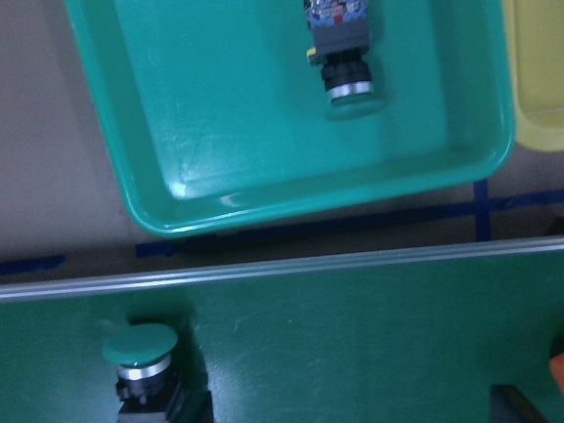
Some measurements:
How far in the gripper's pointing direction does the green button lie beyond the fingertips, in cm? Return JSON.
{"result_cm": 9.4}

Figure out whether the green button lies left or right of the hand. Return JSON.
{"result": "left"}

